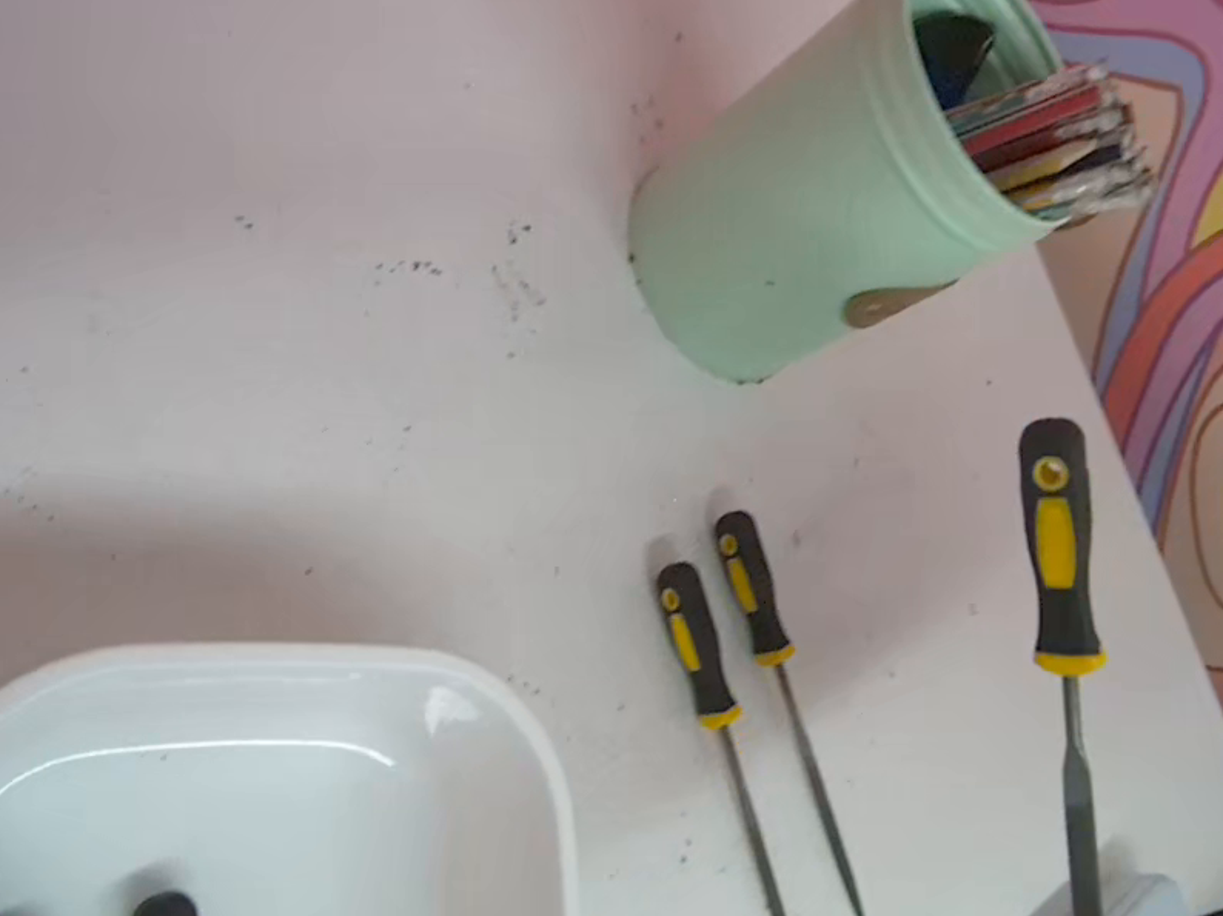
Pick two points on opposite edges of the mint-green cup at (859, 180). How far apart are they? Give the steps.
True size ≈ 10.1 cm
Edge pixels: (766, 75), (949, 282)
Apparent size = √((949 - 766)² + (282 - 75)²) = 276 px
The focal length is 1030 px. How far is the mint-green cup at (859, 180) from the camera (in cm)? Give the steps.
Distance from the camera = focal length · true size / apparent size = 1030 · 10.1 / 276 = 37.7 cm
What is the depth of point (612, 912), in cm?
36.6
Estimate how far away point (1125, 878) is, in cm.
54.0
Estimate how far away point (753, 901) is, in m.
0.404
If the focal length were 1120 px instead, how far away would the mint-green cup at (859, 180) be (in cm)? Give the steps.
Distance from the camera = focal length · true size / apparent size = 1120 · 10.1 / 276 = 41.0 cm
